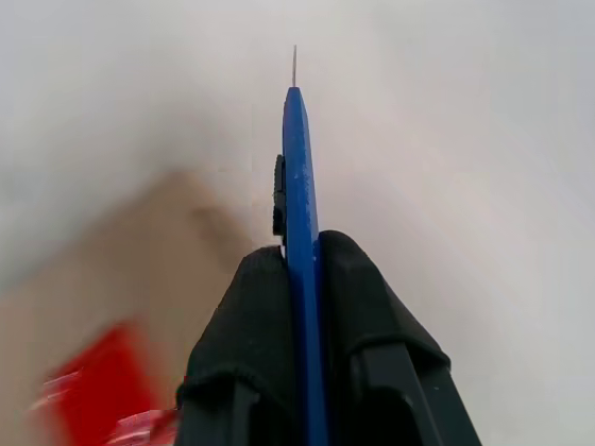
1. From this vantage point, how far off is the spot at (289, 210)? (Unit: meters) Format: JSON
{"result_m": 0.086}
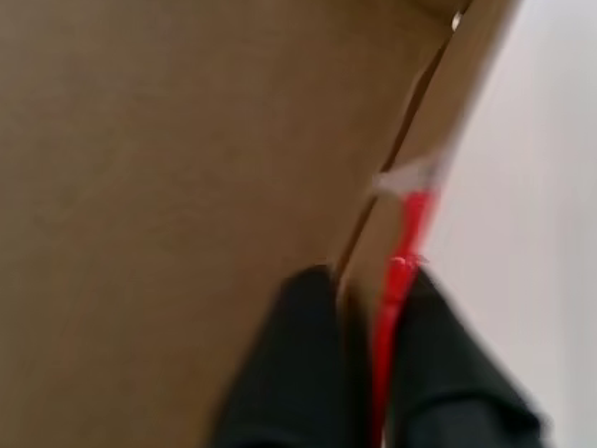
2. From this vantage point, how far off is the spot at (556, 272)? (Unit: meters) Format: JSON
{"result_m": 0.177}
